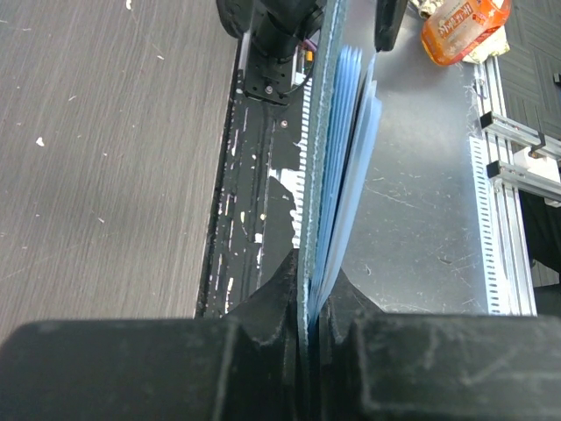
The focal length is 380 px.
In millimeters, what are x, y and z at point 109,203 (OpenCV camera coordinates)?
(-189, -8, 439)

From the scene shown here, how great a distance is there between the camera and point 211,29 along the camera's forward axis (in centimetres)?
56.4

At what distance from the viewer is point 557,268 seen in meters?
0.898

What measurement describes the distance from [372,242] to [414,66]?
388 millimetres

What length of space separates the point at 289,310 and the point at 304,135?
0.496m

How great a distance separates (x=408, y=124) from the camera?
659 millimetres

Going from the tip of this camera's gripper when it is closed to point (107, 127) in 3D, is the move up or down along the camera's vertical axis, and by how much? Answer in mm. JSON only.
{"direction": "up", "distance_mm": 116}

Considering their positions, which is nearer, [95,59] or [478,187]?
[95,59]

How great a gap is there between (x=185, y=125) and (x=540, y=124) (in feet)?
8.960

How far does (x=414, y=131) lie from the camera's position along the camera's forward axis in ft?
2.167

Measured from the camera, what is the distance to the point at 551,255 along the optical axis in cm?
89.6

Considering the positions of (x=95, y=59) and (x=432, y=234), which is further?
(x=432, y=234)

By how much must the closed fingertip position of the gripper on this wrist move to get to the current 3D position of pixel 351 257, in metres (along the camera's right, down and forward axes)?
(0.091, 0.048, 0.382)

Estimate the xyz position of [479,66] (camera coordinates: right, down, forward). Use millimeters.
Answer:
(443, -322, 804)

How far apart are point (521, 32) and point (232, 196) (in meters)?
3.207

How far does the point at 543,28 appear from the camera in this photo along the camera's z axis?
9.389 ft

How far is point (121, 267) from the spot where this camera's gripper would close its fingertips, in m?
0.332

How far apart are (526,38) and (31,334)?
3537mm

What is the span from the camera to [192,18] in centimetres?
55.6

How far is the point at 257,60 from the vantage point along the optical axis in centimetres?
56.7

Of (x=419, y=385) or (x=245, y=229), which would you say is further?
(x=245, y=229)

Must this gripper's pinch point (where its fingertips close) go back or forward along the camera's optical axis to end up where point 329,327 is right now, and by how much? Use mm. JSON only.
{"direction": "back", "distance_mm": 72}

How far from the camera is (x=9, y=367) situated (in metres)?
0.034

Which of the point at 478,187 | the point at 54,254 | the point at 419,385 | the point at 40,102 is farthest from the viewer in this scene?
the point at 478,187

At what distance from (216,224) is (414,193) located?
13.16 inches

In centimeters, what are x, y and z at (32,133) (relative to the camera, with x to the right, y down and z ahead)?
(-26.6, -8.3, 43.3)

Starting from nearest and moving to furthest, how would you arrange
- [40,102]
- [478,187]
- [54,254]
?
1. [54,254]
2. [40,102]
3. [478,187]
